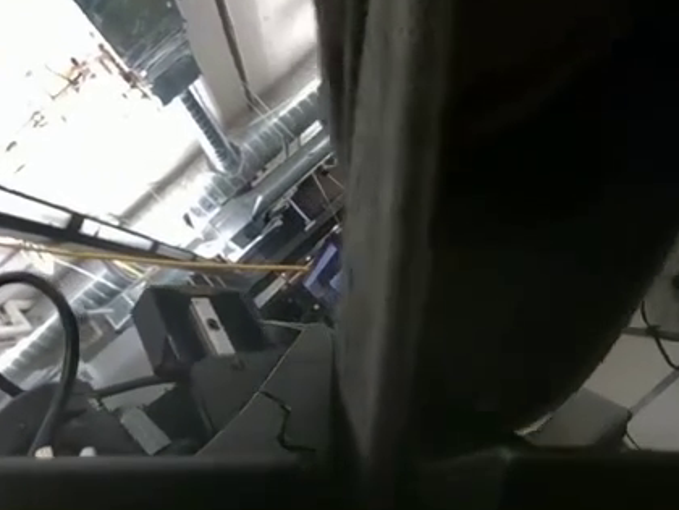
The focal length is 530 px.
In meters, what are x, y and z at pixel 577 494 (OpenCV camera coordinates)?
(0.016, 0.016, 0.037)

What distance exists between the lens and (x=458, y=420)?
2.72 inches

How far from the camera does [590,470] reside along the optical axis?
37mm

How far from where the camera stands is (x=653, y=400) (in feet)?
8.653

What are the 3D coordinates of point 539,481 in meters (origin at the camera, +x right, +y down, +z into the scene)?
(0.014, 0.016, 0.039)

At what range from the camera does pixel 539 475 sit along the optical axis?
39 mm

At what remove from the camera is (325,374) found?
0.266 feet

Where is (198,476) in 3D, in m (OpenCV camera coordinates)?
(-0.009, 0.015, 0.034)

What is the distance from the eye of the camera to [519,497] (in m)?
0.041

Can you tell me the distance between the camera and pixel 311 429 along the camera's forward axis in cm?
6.4

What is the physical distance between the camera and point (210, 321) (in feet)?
0.717

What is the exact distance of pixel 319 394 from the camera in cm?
7.4
